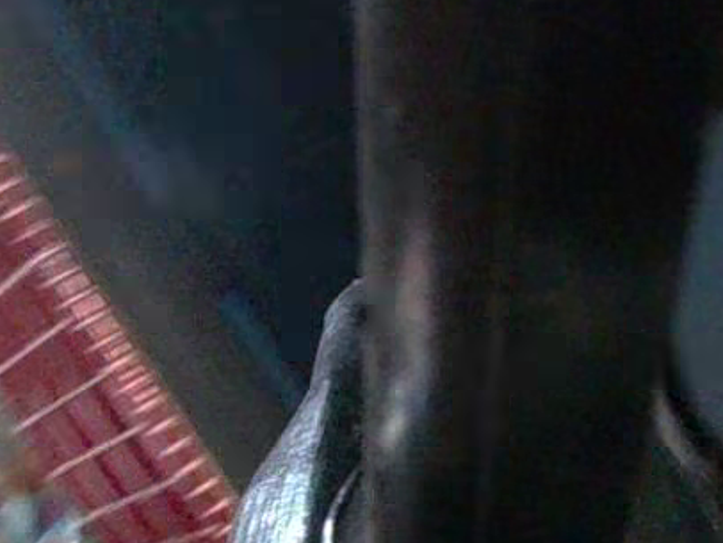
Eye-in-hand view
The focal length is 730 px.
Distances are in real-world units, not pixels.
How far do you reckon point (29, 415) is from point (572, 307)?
About 627 mm, straight-line.
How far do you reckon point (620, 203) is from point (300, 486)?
About 37 mm, straight-line.
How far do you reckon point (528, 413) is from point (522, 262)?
About 12 mm, straight-line.
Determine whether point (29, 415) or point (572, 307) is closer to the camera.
The closer one is point (572, 307).
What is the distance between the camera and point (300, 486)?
Looks like 65 mm.
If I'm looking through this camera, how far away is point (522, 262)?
It's roughly 56 mm from the lens.
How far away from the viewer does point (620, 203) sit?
It's 55 mm away.
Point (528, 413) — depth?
Its depth is about 56 mm.
